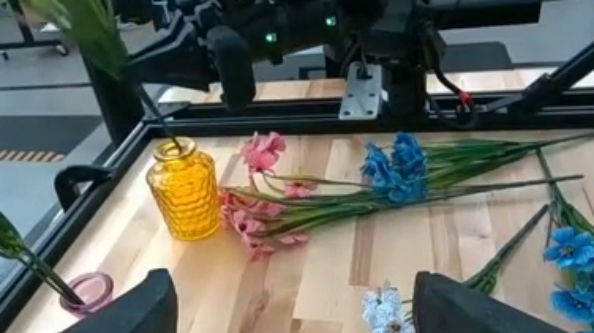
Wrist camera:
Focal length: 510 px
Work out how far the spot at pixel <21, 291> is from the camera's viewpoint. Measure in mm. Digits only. 484
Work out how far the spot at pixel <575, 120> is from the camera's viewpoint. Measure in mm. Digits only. 646
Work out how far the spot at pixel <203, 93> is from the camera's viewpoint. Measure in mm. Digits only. 852
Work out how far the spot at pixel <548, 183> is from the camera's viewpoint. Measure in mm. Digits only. 560
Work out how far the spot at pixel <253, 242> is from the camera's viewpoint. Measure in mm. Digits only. 504
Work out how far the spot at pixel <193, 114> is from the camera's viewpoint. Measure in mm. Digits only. 781
